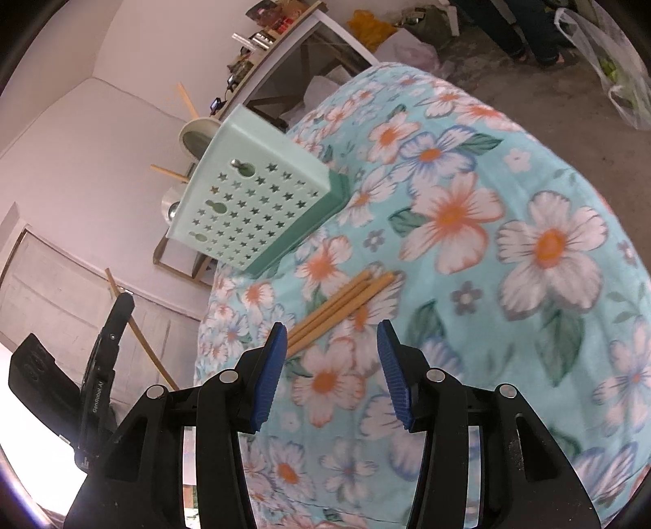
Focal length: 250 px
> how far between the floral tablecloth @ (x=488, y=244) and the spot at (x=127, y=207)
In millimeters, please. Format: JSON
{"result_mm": 2029}
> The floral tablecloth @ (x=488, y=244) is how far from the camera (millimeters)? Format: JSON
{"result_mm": 113}
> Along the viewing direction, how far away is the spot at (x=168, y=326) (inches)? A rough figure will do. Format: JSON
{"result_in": 59}
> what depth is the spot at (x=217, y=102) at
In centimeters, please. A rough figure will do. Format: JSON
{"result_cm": 114}
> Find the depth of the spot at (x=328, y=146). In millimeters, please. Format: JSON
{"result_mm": 303}
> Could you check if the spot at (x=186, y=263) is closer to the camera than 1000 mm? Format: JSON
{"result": false}
